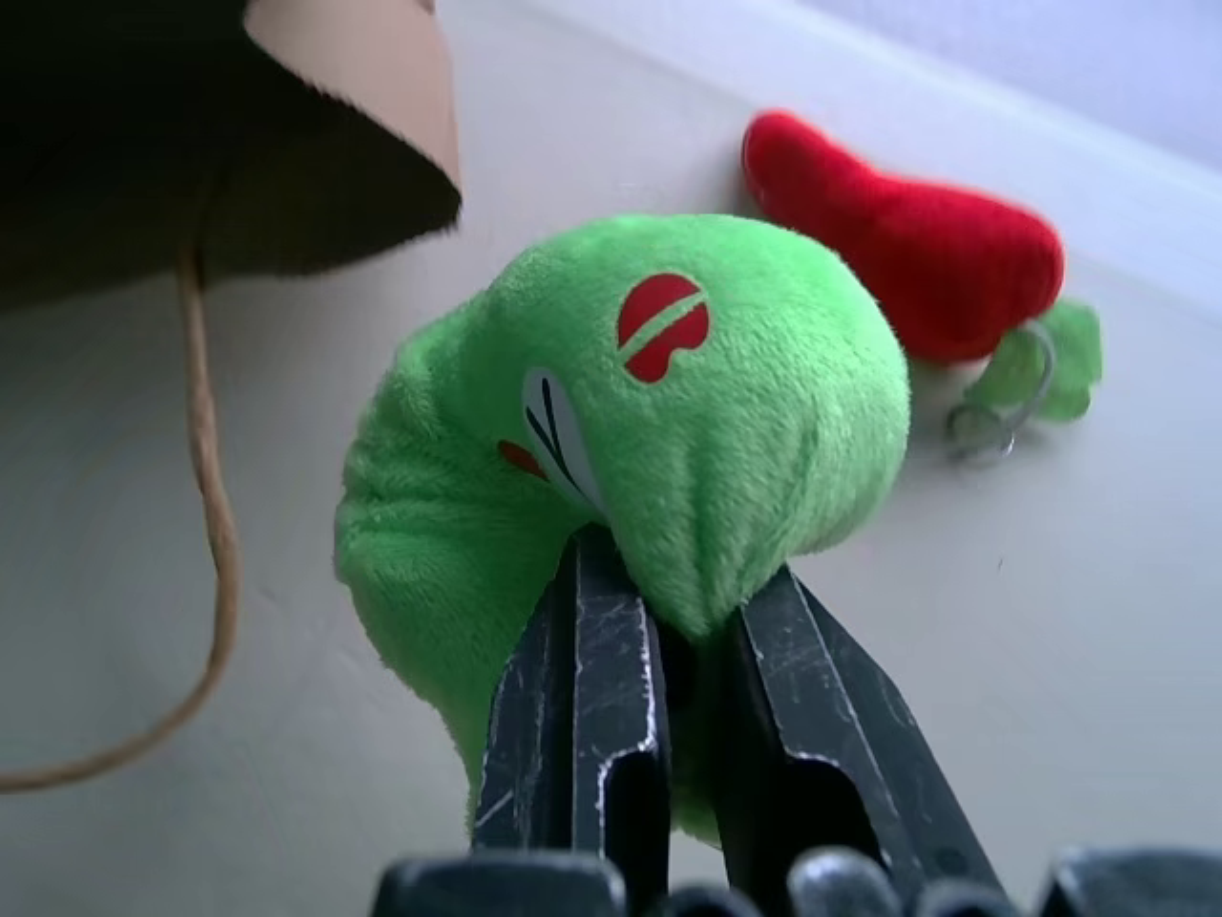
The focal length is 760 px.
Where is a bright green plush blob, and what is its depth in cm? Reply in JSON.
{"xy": [728, 467], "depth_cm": 7.3}
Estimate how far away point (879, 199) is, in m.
0.206
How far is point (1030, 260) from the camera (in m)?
0.197
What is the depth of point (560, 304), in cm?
9.0
